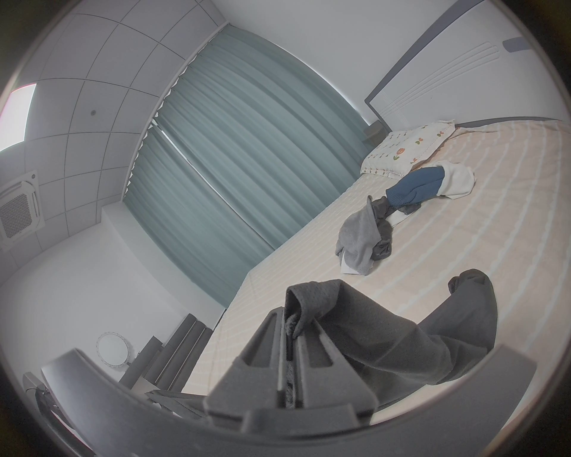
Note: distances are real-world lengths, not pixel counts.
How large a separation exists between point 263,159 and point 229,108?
2.368ft

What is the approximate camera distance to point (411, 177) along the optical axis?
403 millimetres

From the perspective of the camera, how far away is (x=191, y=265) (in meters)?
2.221

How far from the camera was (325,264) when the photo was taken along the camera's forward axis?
0.636 m

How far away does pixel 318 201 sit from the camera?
160.0cm

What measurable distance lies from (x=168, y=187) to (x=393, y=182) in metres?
2.464

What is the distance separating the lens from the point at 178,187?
5.779ft

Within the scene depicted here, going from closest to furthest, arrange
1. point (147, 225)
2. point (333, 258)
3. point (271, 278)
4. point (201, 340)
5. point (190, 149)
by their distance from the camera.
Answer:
point (333, 258) → point (271, 278) → point (190, 149) → point (201, 340) → point (147, 225)

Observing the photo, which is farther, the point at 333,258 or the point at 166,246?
the point at 166,246

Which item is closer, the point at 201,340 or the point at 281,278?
the point at 281,278

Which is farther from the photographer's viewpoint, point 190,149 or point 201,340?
point 201,340

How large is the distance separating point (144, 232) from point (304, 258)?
293.3 cm

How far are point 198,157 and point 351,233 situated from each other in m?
1.891

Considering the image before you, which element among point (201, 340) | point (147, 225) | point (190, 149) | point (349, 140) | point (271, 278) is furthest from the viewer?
point (147, 225)

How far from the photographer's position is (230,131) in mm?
1450

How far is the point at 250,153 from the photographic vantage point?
4.972ft

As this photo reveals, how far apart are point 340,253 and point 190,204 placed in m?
1.969

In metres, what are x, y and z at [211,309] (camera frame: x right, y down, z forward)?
(-1.288, 1.406, 2.332)

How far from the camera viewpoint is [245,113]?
136.7cm

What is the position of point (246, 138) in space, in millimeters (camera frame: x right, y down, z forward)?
(-402, -958, 1460)

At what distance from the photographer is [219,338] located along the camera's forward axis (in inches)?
31.89

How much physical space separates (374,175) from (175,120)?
232.6 centimetres

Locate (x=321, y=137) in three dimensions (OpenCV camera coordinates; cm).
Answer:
(37.4, -92.3, 139.0)
